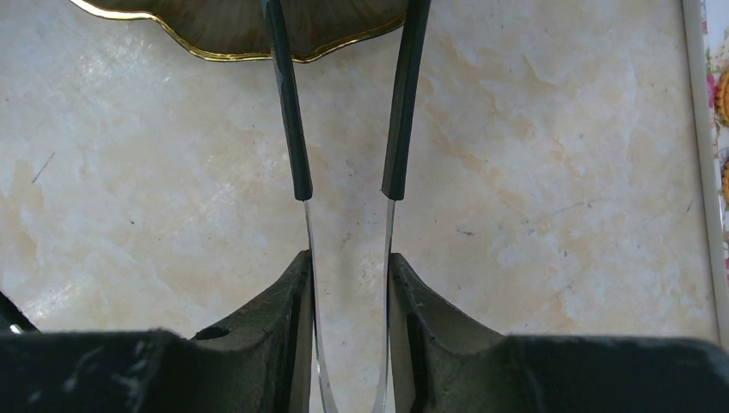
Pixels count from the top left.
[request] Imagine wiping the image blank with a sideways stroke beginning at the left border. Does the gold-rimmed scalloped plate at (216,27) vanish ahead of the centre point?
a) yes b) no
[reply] a
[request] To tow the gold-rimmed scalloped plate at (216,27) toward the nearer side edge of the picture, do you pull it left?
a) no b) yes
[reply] b
